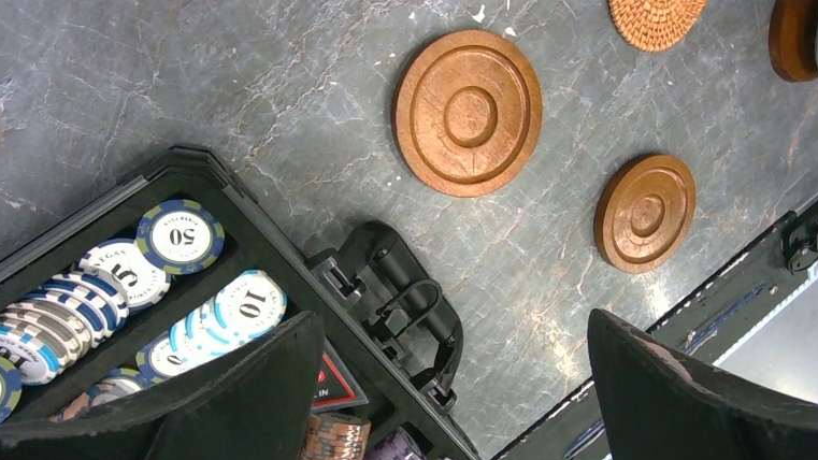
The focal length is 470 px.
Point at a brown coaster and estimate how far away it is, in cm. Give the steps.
Location: (469, 110)
Endpoints: (468, 30), (468, 196)
Size in the image = 196 - 30 = 166 px
Actual size ≈ 10.7 cm
Distance = focal length × actual size / size in the image = 470 × 10.7 / 166 = 30.3 cm
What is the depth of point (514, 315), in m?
0.406
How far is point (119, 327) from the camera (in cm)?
23.8
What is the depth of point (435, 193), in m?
0.335
